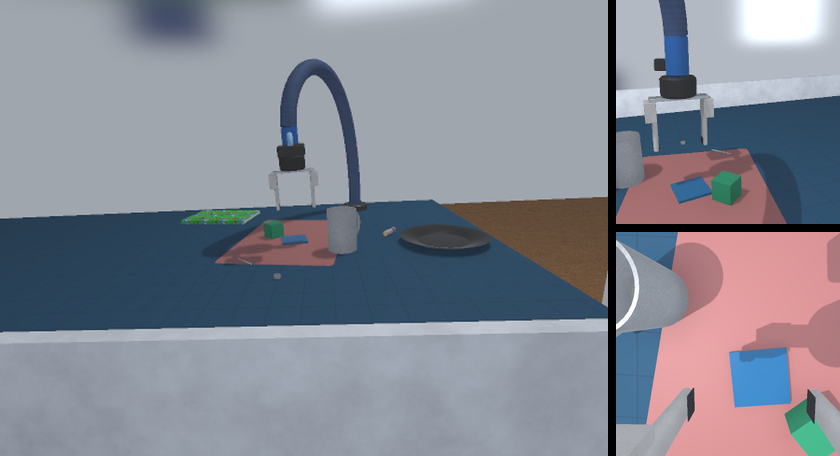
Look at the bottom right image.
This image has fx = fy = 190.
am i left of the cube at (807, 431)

yes

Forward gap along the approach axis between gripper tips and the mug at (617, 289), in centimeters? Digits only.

6.9

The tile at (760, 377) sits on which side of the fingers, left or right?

right

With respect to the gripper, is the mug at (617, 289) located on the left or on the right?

left

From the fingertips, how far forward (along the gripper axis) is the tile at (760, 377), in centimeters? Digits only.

8.6

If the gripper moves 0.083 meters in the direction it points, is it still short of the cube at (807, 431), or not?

no

